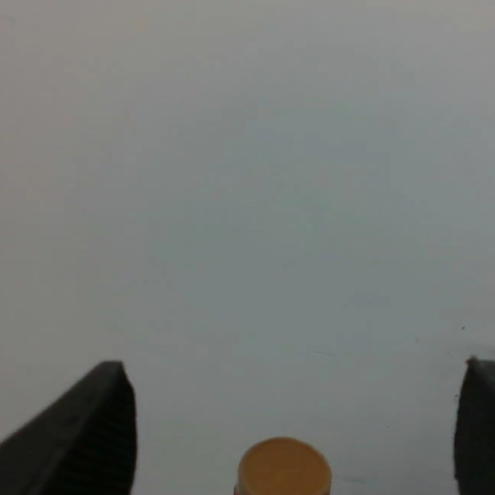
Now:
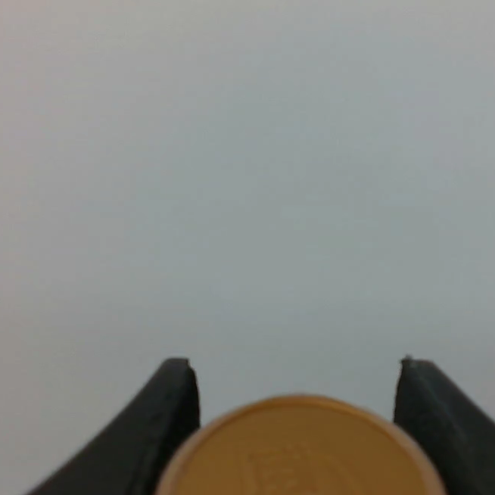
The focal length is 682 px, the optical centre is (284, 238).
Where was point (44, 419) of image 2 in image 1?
[127, 297]
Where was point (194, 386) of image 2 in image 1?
on the gripper
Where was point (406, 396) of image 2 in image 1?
on the gripper
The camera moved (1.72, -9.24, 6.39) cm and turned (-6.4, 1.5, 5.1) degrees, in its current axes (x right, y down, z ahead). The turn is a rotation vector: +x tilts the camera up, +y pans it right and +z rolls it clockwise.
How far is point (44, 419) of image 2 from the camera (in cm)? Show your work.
In image 1: (127, 297)
Lens distortion: small
Without the rotation = (127, 297) rotated by (6.4, -1.5, -5.1) degrees = (111, 235)
Shift in y = 235 - 419 = -184 px
Pixels from centre = 235 - 238 = -3 px
Depth = (focal length * move down - pixels from centre * move ahead) / shift = (682 * (-9.24) - (-3) * 6.39) / (-184) = (-6301.68 - (-19.17)) / (-184) = -6282.51 / (-184) = 34.1 cm
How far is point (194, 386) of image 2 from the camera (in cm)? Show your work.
In image 1: it moves with the camera, so can't triangulate
Depth by eye ~ 10.9 cm
